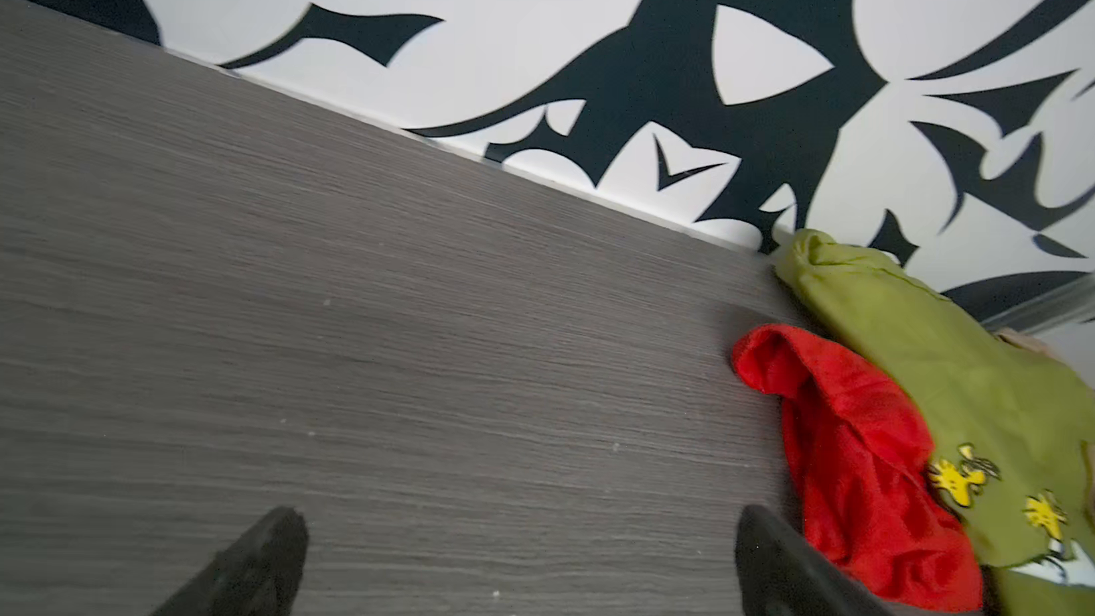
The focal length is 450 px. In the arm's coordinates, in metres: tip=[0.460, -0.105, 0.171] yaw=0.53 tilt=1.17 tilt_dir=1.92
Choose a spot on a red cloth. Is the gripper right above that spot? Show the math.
Red cloth: at (856, 437)
Going straight down, the gripper lands at: (380, 609)
Offset right in the picture ≈ 0.301 m
Offset up in the picture ≈ 0.092 m
Picture right, in the arm's axes = (cos(yaw), sin(yaw)) = (cos(0.53), sin(0.53)) = (0.863, 0.506)
Picture up, in the arm's axes = (-sin(yaw), cos(yaw)) = (-0.506, 0.863)
Move = offset right · picture right + offset up · picture up = 0.301 · (0.863, 0.506) + 0.092 · (-0.506, 0.863) = (0.213, 0.232) m
Target = tip + move = (0.460, -0.105) + (0.213, 0.232) = (0.673, 0.127) m
Length of the move = √(0.213² + 0.232²) = 0.315 m
Lined up (within 0.02 m)? 0.315 ≥ 0.02, so no
